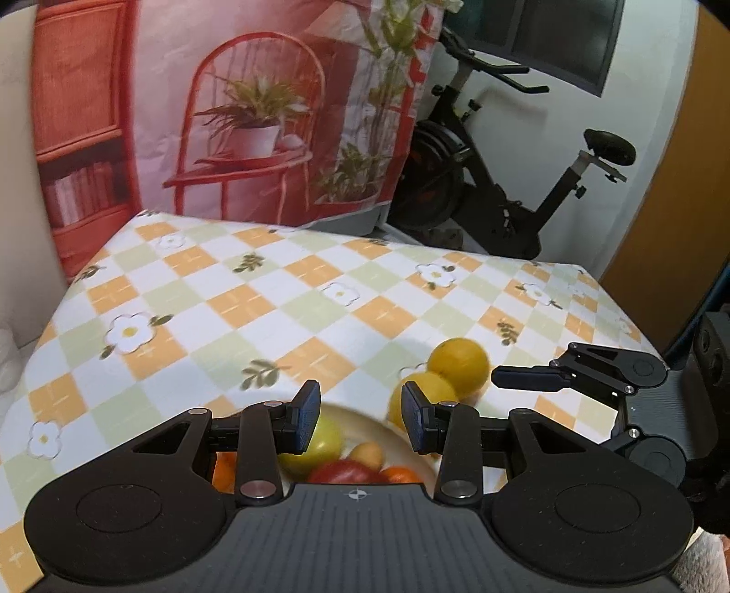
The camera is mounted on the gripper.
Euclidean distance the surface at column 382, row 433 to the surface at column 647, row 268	920 millimeters
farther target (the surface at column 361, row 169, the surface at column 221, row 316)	The surface at column 361, row 169
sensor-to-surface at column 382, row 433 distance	238 millimeters
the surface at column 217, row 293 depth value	349 millimeters
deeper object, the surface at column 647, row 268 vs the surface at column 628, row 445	The surface at column 647, row 268
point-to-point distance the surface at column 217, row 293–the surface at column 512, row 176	1411 millimeters
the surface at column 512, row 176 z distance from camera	1330 millimeters
